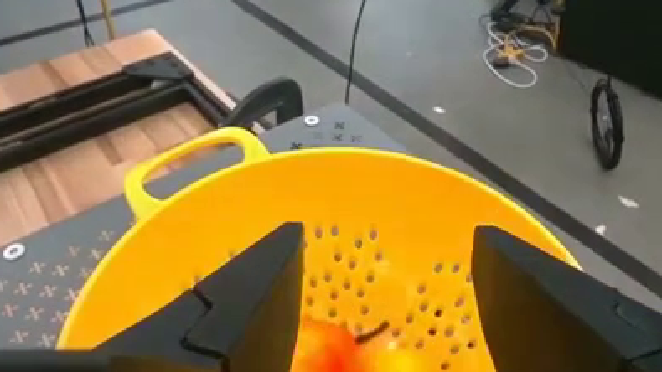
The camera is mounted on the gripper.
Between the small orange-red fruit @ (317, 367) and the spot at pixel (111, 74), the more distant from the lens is the spot at pixel (111, 74).
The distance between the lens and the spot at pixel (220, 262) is 20.9 cm.
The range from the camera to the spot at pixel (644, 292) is 146.1 cm.
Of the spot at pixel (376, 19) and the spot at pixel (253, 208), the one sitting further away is the spot at pixel (376, 19).
